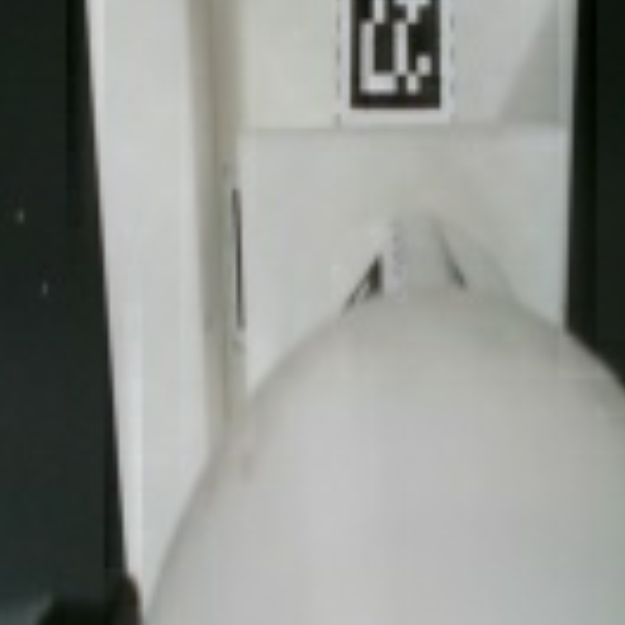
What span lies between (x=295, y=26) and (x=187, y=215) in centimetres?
3.5

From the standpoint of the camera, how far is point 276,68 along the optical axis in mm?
174

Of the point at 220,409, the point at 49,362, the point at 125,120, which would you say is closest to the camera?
the point at 125,120

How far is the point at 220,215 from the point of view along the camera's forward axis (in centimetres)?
18.1

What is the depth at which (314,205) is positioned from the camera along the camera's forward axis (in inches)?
5.06

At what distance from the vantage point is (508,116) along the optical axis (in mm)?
167

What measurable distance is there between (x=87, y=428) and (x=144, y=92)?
2.80 inches

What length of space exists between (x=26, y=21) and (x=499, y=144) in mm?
124

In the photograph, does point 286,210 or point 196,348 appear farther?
point 196,348

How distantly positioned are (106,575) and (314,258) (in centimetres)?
11.5

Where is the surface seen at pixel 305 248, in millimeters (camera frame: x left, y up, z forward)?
(1, 6, 130)

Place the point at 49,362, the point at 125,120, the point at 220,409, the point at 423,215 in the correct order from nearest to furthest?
1. the point at 423,215
2. the point at 125,120
3. the point at 220,409
4. the point at 49,362

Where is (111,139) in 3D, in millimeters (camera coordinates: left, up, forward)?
(43, 21, 163)

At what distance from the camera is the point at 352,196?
0.419ft

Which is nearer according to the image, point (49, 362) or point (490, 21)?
point (490, 21)

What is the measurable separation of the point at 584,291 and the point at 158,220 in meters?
0.11

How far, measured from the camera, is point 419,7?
167 millimetres

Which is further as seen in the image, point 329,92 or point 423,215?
point 329,92

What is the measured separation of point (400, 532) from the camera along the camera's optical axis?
5.9 cm

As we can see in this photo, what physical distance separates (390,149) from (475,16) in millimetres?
52

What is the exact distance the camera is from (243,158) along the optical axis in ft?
0.42

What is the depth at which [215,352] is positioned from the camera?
0.18 meters

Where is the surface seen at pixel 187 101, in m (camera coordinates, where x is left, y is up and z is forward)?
(0.026, 0.025, 0.160)
